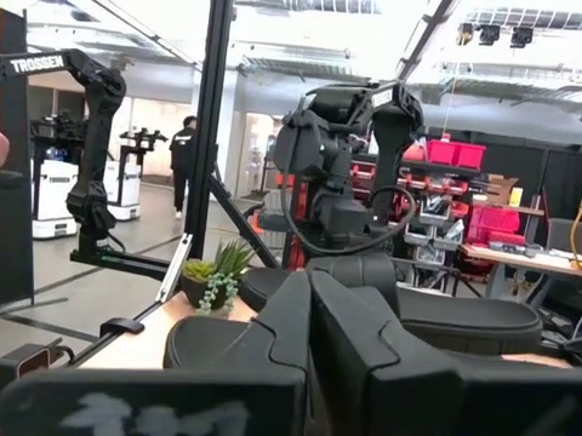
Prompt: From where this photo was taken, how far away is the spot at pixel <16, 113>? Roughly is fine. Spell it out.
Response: Two hundred one centimetres

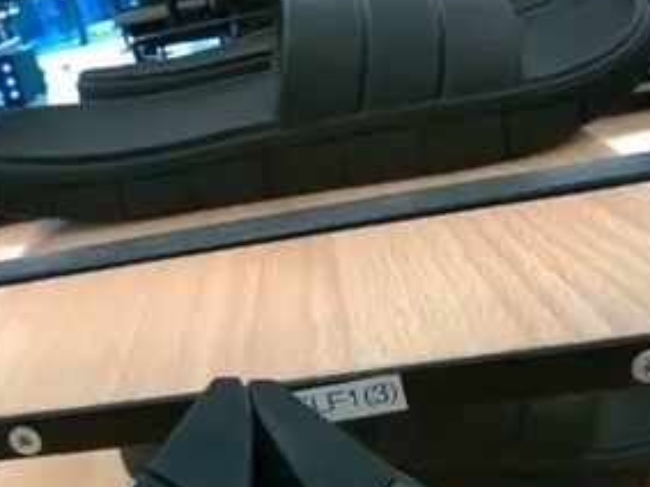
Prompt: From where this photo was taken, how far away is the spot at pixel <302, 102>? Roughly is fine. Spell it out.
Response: Twenty-five centimetres

